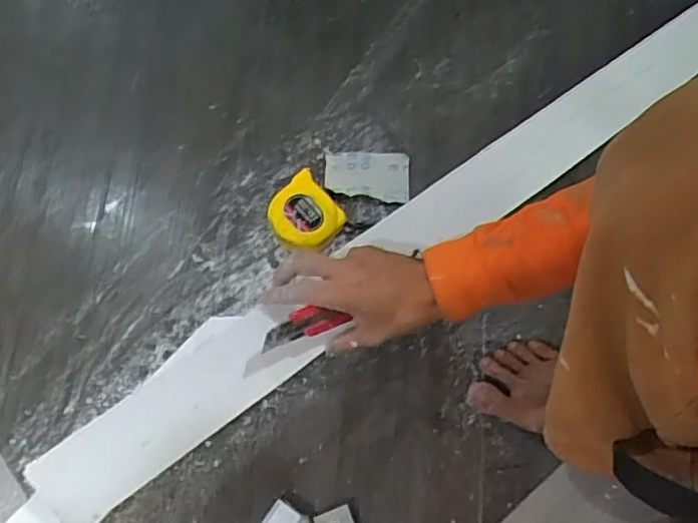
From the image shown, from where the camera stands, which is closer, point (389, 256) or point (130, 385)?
point (389, 256)

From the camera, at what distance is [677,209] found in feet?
0.873

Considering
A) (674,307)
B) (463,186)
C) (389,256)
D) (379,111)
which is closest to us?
(674,307)

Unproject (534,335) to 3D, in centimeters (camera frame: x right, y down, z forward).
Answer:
(21.1, 8.4, 69.3)

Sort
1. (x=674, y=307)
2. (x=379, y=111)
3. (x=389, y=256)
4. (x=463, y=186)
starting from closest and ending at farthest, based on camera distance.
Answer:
(x=674, y=307)
(x=389, y=256)
(x=463, y=186)
(x=379, y=111)

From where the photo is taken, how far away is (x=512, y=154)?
0.650 meters

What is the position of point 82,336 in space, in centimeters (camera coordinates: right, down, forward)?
(-30.4, 8.5, 69.6)

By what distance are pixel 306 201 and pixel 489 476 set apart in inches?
14.14

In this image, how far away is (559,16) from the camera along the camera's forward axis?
2.611 ft

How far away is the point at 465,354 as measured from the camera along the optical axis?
68.1 centimetres

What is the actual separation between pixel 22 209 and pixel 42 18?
34.6 centimetres

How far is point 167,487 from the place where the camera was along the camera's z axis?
2.082 ft

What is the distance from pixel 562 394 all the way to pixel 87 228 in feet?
1.935

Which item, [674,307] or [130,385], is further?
[130,385]

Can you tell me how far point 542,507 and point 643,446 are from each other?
158 millimetres

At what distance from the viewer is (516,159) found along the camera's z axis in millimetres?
652

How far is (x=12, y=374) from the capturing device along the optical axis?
69.5 centimetres

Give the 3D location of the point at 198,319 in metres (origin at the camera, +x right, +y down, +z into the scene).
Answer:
(-0.173, 0.066, 0.697)

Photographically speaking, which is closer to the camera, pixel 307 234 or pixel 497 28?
pixel 307 234

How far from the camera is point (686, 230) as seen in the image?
0.266 m

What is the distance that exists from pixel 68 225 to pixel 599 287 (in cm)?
65.6

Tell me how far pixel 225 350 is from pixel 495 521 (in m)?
0.332

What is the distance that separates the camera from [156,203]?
749mm
